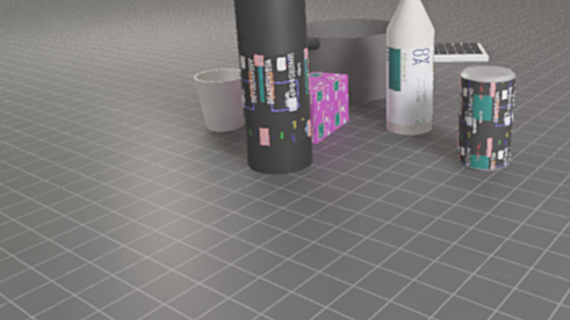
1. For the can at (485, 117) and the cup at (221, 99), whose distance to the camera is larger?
The cup is more distant.
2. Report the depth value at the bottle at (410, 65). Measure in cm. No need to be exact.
Roughly 85 cm from the viewpoint.
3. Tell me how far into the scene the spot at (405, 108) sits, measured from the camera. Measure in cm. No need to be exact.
87 cm.
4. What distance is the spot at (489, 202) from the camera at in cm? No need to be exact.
It's about 67 cm away.
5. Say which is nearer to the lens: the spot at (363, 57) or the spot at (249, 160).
The spot at (249, 160), I think.
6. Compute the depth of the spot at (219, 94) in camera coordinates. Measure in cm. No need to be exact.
92 cm from the camera.
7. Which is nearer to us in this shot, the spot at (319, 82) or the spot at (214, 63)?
The spot at (319, 82), by the look of it.
